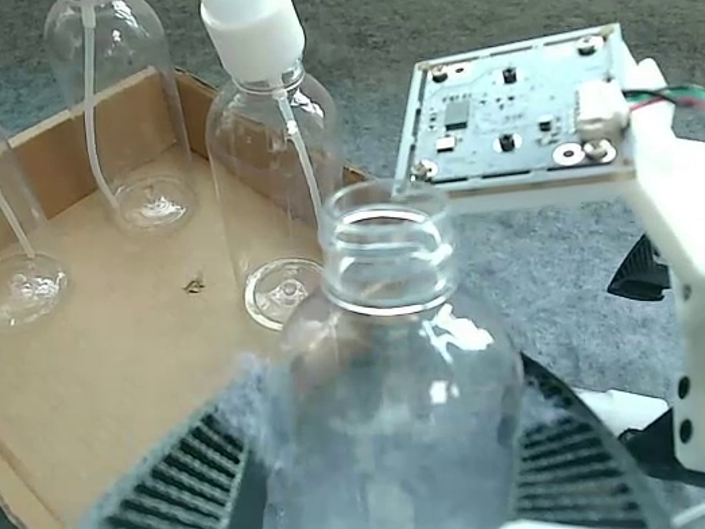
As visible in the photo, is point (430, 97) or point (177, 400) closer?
point (430, 97)

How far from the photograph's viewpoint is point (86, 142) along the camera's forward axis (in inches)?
9.29

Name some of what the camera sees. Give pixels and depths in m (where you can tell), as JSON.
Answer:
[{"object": "cardboard box", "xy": [72, 420], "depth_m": 0.208}, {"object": "uncapped bottle", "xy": [387, 420]}]

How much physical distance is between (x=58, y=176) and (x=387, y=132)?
158 millimetres

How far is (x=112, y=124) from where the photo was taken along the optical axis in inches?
9.24

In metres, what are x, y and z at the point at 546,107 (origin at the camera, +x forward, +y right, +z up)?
(0.111, 0.034, 0.028)

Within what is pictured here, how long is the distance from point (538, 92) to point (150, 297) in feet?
0.588

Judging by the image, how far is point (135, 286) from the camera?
246mm

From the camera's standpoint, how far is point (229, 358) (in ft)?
0.740

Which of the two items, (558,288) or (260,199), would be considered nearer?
(260,199)

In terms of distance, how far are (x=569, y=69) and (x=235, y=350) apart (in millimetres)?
157

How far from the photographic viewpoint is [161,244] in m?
0.261

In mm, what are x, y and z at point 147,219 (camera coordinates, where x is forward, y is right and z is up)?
(267, -91, 20)

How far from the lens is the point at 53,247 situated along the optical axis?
0.247 metres

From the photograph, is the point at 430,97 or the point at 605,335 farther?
the point at 605,335

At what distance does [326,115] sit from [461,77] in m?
0.063

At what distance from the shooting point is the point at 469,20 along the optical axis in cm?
38.8

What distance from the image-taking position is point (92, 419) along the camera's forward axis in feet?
0.684
